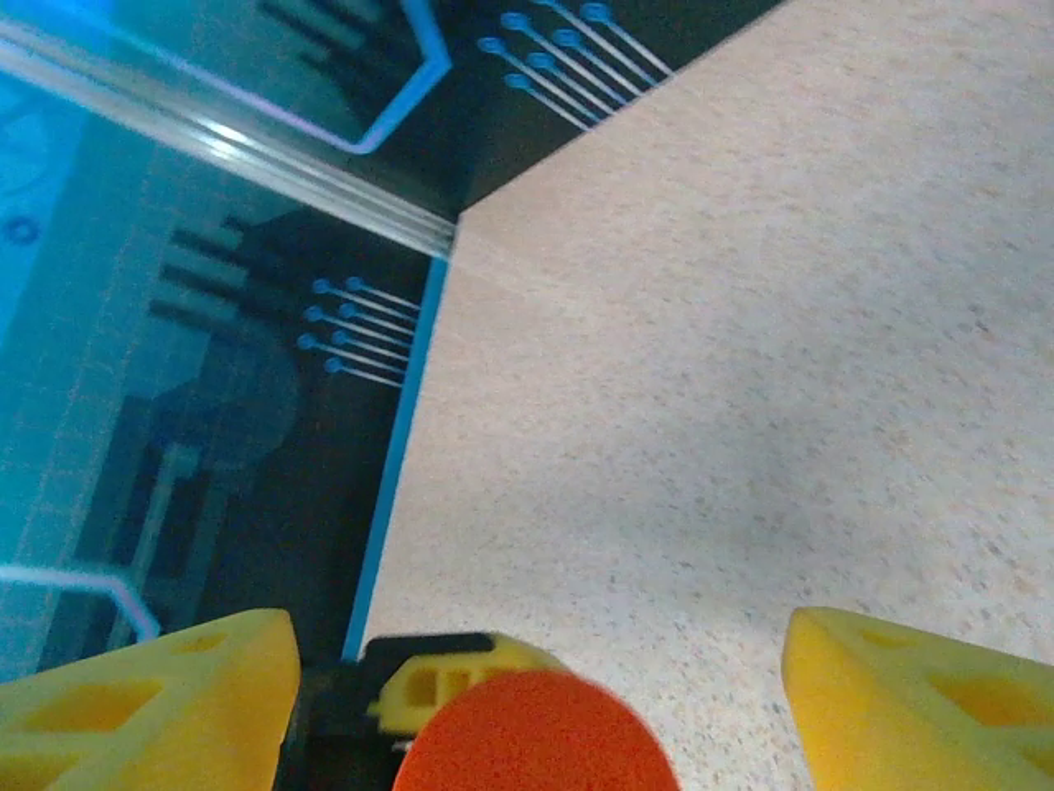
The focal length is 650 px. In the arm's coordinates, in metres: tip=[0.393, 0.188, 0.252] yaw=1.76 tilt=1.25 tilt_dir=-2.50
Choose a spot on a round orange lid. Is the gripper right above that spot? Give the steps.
Round orange lid: at (539, 729)
Spot straight below the gripper: right of the image
Gap right in the image ≈ -0.021 m
Gap up in the image ≈ -0.009 m
Image right, in the arm's axes = (cos(yaw), sin(yaw)) = (cos(1.76), sin(1.76)) = (-0.188, 0.982)
Image up, in the arm's axes = (-sin(yaw), cos(yaw)) = (-0.982, -0.188)
Move = gap right * image right + gap up * image up = -0.021 * (-0.188, 0.982) + (-0.009) * (-0.982, -0.188) = (0.013, -0.019) m
New position = tip + move = (0.393, 0.188) + (0.013, -0.019) = (0.406, 0.169) m
Length of the move = sqrt(0.013^2 + (-0.019)^2) = 0.023 m
Lined up (within 0.02 m)? 0.023 >= 0.02, so no
